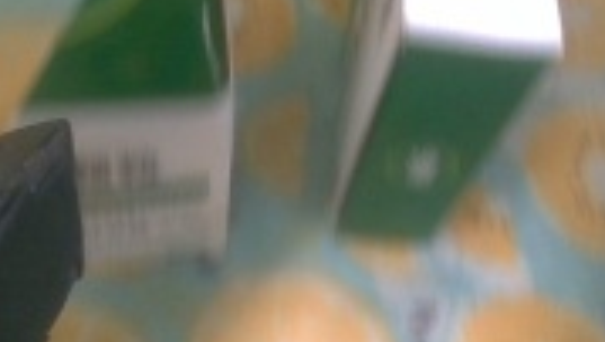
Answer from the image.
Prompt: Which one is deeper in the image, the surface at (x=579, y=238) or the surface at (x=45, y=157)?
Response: the surface at (x=579, y=238)

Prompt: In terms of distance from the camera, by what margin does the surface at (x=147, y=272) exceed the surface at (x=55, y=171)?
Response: 10.1 centimetres

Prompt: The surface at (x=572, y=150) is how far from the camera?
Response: 22.5 centimetres

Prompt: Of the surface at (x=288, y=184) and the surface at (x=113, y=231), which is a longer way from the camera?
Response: the surface at (x=288, y=184)

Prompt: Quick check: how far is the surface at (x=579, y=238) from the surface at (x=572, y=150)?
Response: 2.9 centimetres

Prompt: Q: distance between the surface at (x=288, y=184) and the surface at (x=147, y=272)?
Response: 4.6 centimetres

